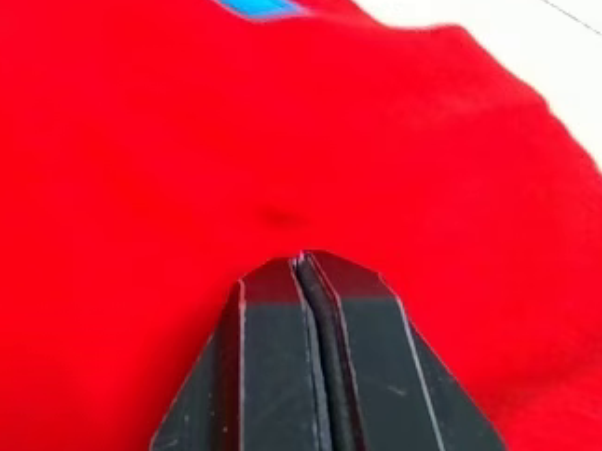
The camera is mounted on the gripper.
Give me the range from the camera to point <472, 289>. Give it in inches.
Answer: Seen from the camera, point <472, 289> lies at a depth of 4.1 in.
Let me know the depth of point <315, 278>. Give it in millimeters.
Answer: The range from the camera to point <315, 278> is 80 mm.
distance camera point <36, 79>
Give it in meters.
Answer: The distance between the lens and point <36, 79> is 0.106 m.
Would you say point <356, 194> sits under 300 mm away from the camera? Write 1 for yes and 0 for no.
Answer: 1
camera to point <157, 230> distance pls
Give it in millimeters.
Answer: Point <157, 230> appears at a camera distance of 99 mm.
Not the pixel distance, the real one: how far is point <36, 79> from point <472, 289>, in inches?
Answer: The distance from point <36, 79> to point <472, 289> is 2.8 in.
